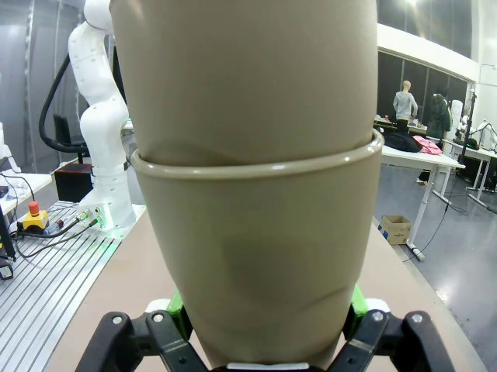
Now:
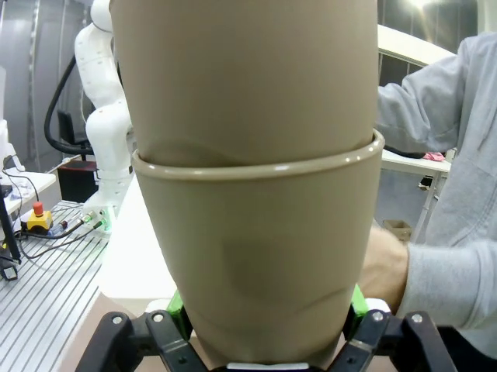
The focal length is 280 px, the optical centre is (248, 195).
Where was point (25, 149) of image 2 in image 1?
[22, 155]
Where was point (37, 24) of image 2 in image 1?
[32, 28]
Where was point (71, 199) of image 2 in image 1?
[67, 199]
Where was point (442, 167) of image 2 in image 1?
[439, 160]
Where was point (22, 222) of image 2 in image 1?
[18, 223]
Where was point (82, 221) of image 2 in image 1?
[78, 219]
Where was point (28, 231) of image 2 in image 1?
[24, 231]
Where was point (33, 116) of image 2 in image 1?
[29, 120]
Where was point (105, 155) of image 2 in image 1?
[99, 152]
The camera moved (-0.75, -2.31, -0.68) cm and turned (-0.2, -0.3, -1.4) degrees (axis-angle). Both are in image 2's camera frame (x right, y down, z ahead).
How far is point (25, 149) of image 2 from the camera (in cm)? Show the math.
Same point in image 1: (22, 155)
Lens distortion: too large to triangulate
Depth ≈ 307.8 cm
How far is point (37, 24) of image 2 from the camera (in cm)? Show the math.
Same point in image 1: (32, 28)
Lens distortion: too large to triangulate
Depth ≈ 255.7 cm
